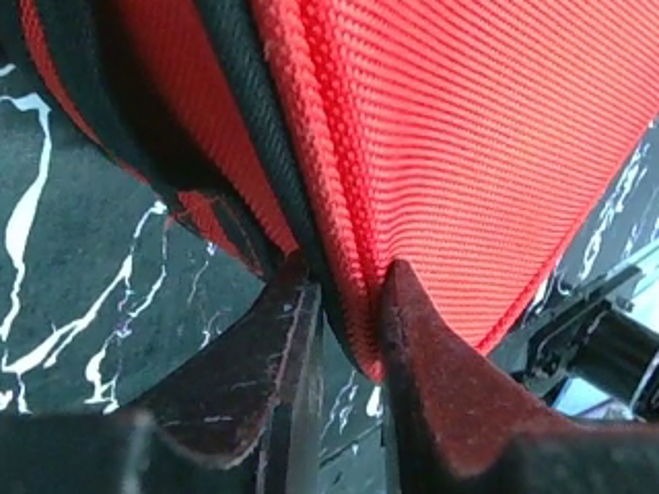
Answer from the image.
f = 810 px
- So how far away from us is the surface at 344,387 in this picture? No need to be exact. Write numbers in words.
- Fifteen inches.
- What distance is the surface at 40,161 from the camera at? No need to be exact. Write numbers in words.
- Seven inches.
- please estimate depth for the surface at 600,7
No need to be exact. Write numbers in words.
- Six inches.
